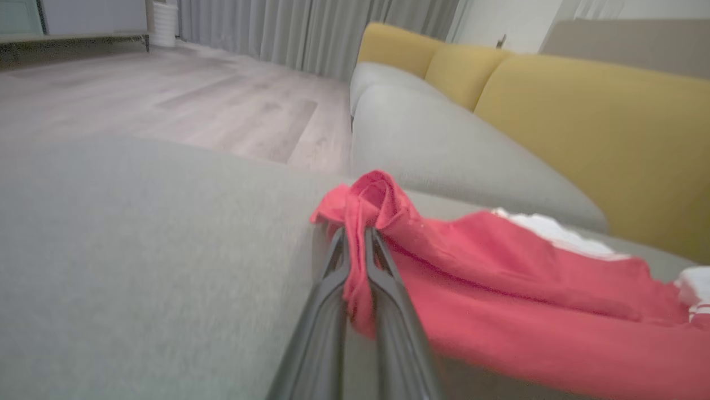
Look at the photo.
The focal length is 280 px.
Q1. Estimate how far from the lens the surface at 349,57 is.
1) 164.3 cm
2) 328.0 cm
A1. 2) 328.0 cm

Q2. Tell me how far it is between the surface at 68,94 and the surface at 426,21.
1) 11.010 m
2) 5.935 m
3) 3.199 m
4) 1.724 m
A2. 3) 3.199 m

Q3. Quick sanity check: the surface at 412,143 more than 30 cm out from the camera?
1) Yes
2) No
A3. 1) Yes

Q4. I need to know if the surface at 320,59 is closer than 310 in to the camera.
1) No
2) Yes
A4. 2) Yes

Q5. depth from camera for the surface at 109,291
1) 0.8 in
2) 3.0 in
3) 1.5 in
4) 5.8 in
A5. 4) 5.8 in

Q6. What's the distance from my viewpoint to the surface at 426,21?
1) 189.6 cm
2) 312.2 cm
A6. 2) 312.2 cm

